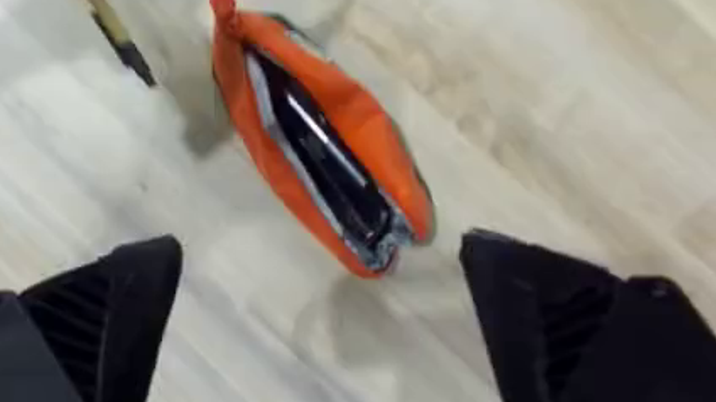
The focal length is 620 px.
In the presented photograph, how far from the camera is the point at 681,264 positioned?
19.49 inches

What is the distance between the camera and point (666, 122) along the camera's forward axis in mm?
498

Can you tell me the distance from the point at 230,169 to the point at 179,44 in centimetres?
11.7

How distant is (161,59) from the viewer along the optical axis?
0.522 metres

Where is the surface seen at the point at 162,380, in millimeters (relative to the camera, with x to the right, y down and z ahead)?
(-166, 154, 516)

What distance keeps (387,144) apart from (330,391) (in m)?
0.217

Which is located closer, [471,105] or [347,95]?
[347,95]

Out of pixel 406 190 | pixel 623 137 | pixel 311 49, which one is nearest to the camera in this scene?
pixel 406 190

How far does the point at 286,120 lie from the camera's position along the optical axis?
449 mm

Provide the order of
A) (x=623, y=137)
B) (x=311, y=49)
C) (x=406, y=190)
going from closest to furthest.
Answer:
1. (x=406, y=190)
2. (x=311, y=49)
3. (x=623, y=137)

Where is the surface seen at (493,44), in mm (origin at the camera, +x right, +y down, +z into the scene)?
(109, -126, 506)

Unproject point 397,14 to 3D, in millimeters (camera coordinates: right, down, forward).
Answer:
(32, -153, 511)

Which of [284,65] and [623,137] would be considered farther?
[623,137]

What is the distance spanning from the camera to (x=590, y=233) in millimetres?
499

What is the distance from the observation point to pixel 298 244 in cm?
51.2

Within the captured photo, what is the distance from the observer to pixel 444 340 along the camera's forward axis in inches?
19.84

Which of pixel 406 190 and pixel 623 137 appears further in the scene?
pixel 623 137

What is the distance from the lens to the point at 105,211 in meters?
0.523

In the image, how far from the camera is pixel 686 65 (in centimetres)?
49.7

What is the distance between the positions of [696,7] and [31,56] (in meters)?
0.552

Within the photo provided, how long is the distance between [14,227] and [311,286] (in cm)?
27.0

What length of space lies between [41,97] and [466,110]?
368 millimetres

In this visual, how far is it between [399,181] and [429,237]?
101mm
